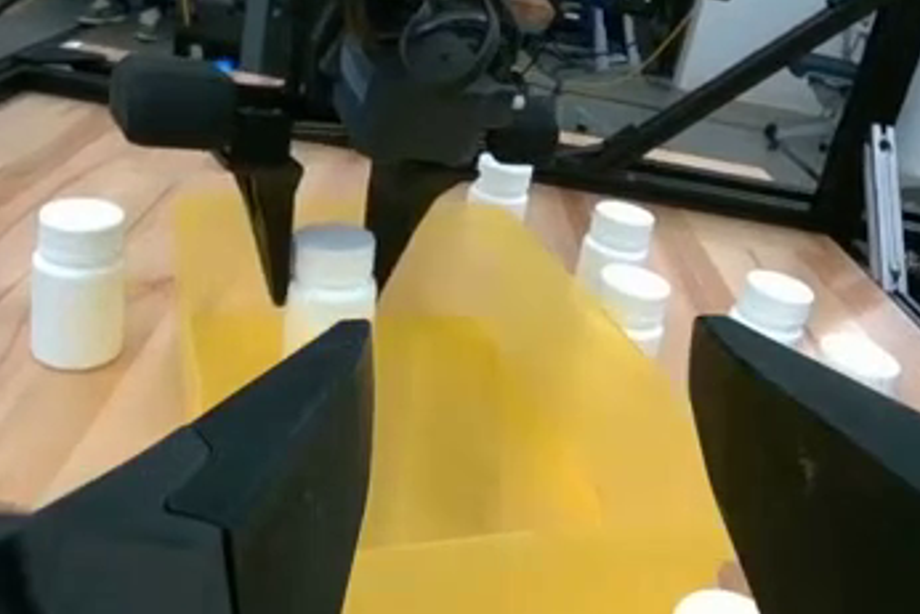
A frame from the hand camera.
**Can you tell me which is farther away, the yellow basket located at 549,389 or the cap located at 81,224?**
The yellow basket.

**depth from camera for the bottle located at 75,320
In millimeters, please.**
About 379 millimeters.

